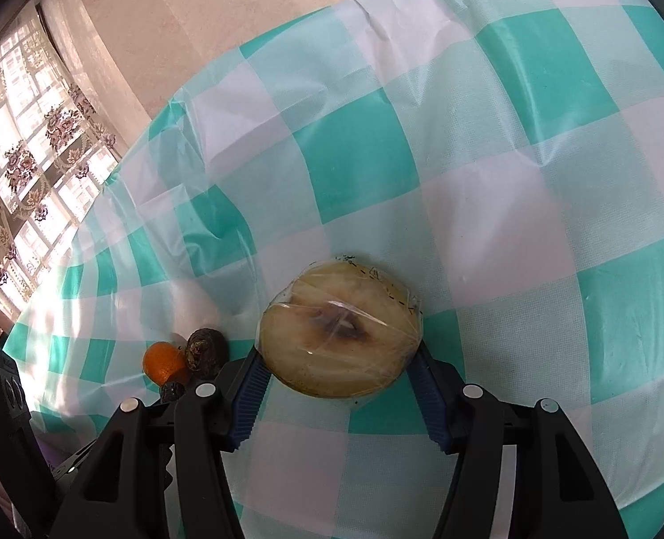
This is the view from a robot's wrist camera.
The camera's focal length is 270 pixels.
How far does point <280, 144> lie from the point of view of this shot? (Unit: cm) 13.9 cm
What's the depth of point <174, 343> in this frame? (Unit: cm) 21.4 cm
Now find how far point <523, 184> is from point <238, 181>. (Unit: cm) 15.4 cm
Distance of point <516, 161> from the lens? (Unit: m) 0.092 m
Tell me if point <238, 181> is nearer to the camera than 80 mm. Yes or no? no
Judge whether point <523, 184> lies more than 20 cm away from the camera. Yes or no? no
